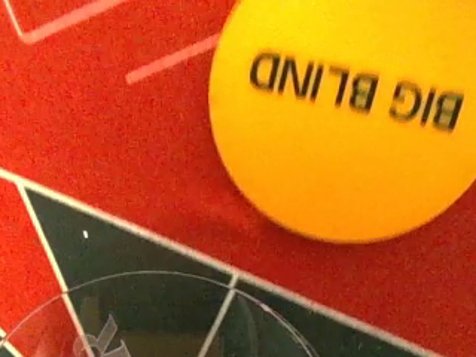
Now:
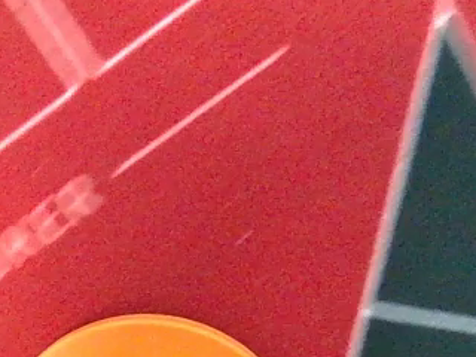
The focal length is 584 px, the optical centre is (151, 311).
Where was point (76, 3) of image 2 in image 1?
out of view
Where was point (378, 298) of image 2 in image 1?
out of view
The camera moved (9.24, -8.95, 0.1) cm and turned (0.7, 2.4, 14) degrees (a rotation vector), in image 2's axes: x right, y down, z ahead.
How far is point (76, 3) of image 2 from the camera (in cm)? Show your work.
Same point in image 1: out of view, so can't triangulate
Depth by eye ≈ 7.9 cm
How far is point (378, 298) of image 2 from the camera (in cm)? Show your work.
Same point in image 1: out of view, so can't triangulate
Depth by eye ≈ 8.9 cm
